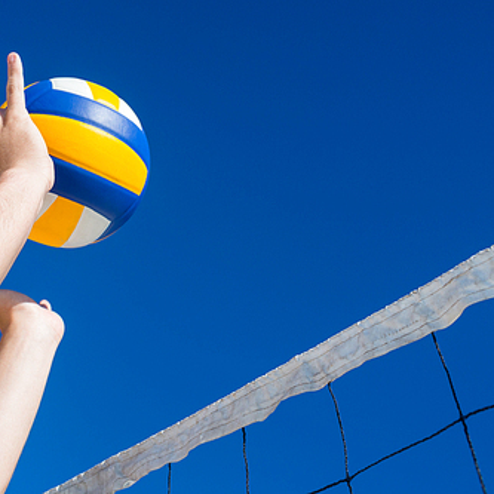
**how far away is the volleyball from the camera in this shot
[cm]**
81.5

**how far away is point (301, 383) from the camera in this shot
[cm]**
93.2

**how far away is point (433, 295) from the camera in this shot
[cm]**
79.4

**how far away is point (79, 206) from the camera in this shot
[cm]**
85.8

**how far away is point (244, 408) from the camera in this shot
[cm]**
98.9

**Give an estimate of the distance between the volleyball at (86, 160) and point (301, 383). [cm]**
41.5

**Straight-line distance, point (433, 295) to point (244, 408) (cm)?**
32.8

